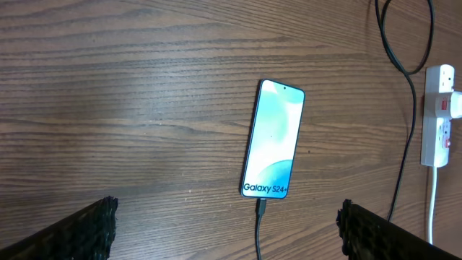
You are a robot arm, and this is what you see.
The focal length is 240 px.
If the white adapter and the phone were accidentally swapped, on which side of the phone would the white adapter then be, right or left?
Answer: left
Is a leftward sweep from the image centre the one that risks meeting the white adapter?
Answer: no
